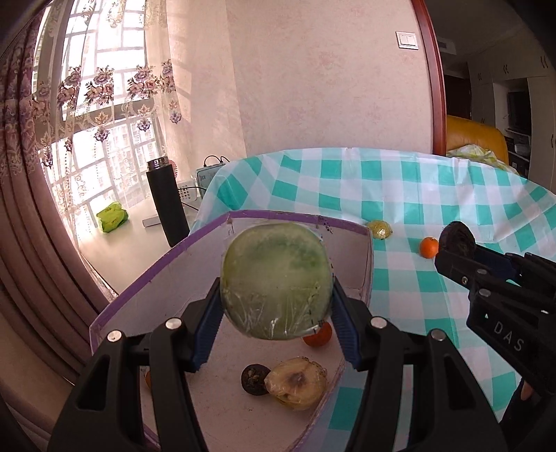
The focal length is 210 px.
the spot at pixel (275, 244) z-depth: 0.100 meters
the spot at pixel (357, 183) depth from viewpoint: 0.524 meters
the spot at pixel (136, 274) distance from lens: 0.403 meters
